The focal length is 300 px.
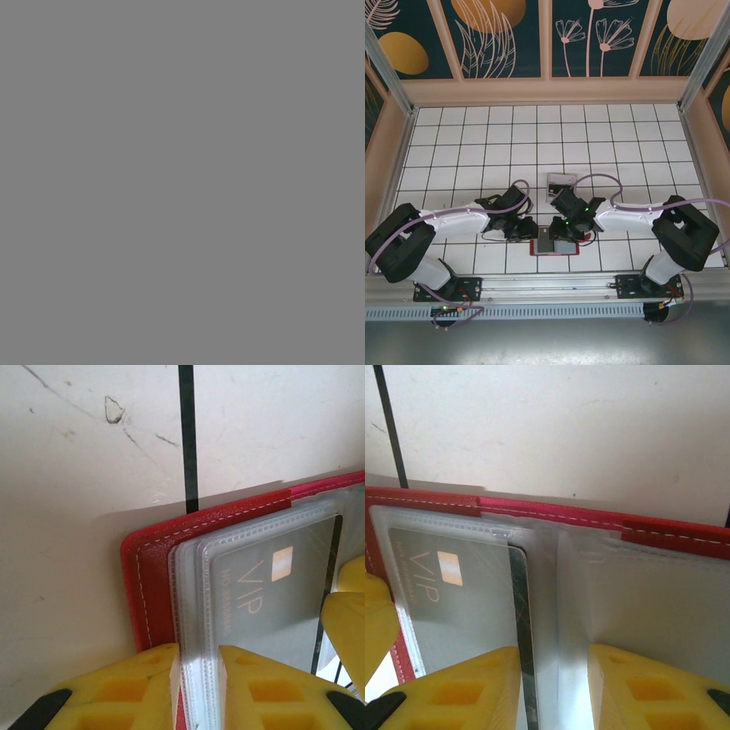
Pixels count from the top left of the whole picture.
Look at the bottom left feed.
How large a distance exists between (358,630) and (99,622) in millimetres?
82

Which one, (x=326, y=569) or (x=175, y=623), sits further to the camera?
(x=326, y=569)

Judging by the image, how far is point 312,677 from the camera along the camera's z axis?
67 mm

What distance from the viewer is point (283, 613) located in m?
0.11

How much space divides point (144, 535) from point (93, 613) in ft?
0.09

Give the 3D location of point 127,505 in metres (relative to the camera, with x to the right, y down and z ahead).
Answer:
(-0.013, -0.010, 0.074)

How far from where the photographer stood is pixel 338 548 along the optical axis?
0.11 meters

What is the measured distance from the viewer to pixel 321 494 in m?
0.10

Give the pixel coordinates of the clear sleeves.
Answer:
(194, 616)

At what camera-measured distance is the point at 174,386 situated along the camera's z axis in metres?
0.07

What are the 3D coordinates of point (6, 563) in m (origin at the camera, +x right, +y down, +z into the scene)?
(-0.038, 0.003, 0.066)

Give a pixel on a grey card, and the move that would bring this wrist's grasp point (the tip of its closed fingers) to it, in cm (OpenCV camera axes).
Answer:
(272, 589), offset (2.5, -2.1, 0.7)

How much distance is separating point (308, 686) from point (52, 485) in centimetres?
7.0

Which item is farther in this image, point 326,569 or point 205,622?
point 326,569

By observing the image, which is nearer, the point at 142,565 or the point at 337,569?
the point at 142,565

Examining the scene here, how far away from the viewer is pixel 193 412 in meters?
0.07

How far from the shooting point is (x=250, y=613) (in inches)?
3.87

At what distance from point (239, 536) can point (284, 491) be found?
0.081ft

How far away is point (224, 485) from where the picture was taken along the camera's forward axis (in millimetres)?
86
